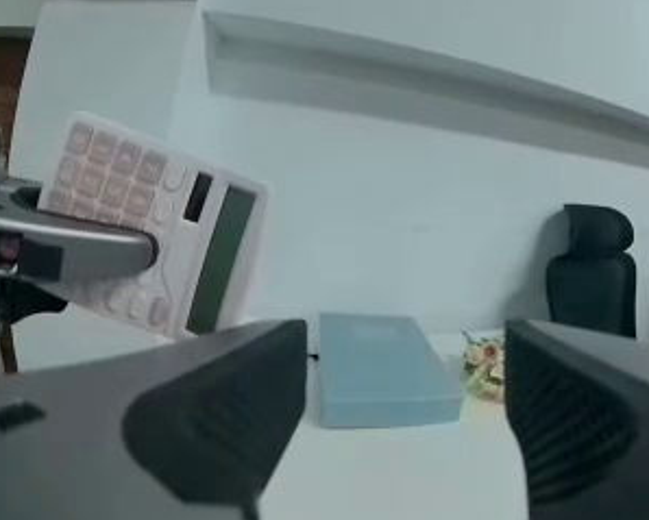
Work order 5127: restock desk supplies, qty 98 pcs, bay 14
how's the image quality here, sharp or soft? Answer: It's fairly soft and low-res, with fine details blurred.
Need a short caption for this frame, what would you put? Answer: Robot grippers at a white tabletop
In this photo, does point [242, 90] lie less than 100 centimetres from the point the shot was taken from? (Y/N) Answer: Y
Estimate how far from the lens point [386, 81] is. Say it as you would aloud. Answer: Seventy-six centimetres
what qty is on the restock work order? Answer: 98 pcs
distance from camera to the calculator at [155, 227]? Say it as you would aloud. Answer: Eighteen centimetres
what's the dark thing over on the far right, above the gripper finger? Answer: It looks like a black office chair with a headrest.
